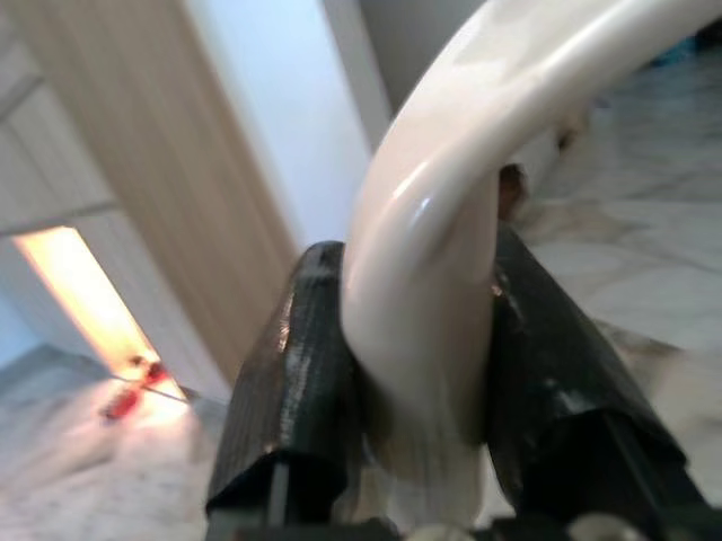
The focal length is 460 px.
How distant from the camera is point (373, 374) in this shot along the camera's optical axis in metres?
0.06

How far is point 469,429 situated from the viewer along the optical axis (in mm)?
70

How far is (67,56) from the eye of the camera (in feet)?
3.19

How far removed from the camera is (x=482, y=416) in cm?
7.0

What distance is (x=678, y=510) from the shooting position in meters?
0.07

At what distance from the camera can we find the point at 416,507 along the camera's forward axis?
7.8cm

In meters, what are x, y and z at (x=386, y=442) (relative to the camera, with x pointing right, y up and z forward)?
(0.004, -0.028, 0.071)

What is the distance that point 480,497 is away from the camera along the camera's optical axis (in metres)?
0.08

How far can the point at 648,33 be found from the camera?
0.209 feet

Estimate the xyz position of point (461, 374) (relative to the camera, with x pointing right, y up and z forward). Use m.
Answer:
(0.014, -0.015, 0.064)

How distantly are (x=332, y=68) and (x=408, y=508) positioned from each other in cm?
109.1

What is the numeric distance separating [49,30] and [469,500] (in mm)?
1219

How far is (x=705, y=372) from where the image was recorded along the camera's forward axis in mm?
978

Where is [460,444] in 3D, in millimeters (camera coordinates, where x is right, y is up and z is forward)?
(16, -28, 72)
